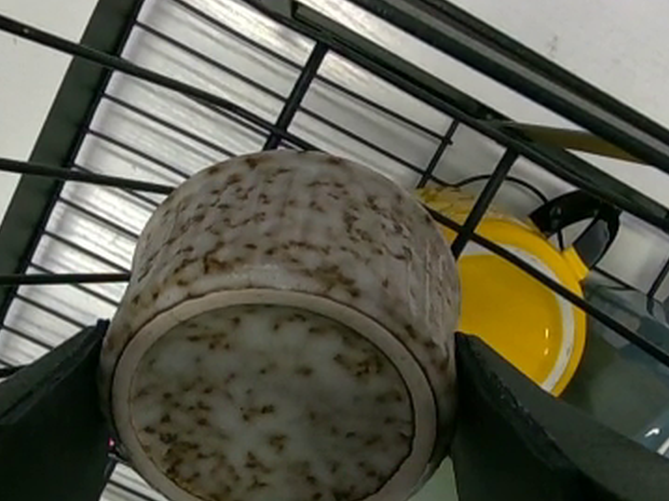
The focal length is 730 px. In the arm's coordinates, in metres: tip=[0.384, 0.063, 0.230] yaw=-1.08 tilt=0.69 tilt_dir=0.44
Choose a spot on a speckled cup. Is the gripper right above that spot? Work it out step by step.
Speckled cup: at (280, 339)
Where the gripper would land: (285, 346)
Error right in the picture ≈ -0.001 m
Error up in the picture ≈ 0.009 m
Picture right, in the arm's axes = (cos(yaw), sin(yaw)) = (cos(-1.08), sin(-1.08)) = (0.471, -0.882)
Picture up, in the arm's axes = (-sin(yaw), cos(yaw)) = (0.882, 0.471)
Move = error right × picture right + error up × picture up = -0.001 × (0.471, -0.882) + 0.009 × (0.882, 0.471) = (0.007, 0.005) m
Target = tip + move = (0.384, 0.063) + (0.007, 0.005) = (0.391, 0.068) m
Length of the move = √(0.007² + 0.005²) = 0.009 m
Lined up (within 0.02 m)? 0.009 < 0.02, so yes
